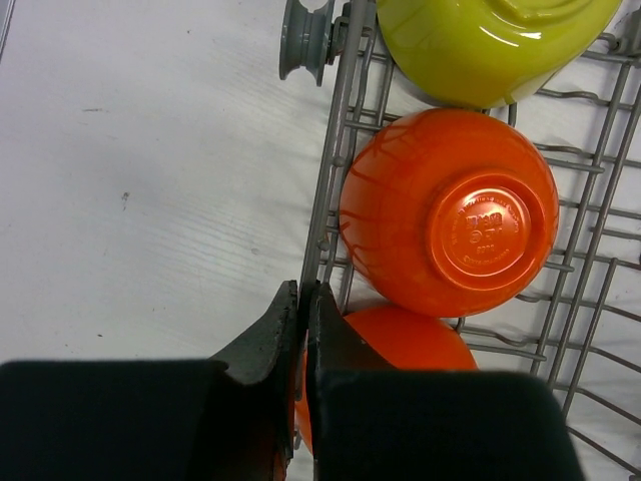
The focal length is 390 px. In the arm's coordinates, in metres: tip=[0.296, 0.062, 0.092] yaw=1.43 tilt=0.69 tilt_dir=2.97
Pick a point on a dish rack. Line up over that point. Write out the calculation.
Dish rack: pixel (559, 350)
Going straight down, the gripper lands at: (307, 264)
Offset right in the picture ~ 0.156 m
Offset up in the picture ~ -0.054 m
Picture right, in the arm's axes = (cos(yaw), sin(yaw)) = (cos(1.43), sin(1.43)) = (0.140, 0.990)
Picture up, in the arm's axes = (-sin(yaw), cos(yaw)) = (-0.990, 0.140)
Move = offset right * picture right + offset up * picture up = 0.156 * (0.140, 0.990) + (-0.054) * (-0.990, 0.140) = (0.075, 0.147) m
Goal = tip + move = (0.296, 0.062) + (0.075, 0.147) = (0.371, 0.209) m
Length of the move = sqrt(0.075**2 + 0.147**2) = 0.165 m
Lined up already (within 0.02 m)? 0.165 >= 0.02, so no
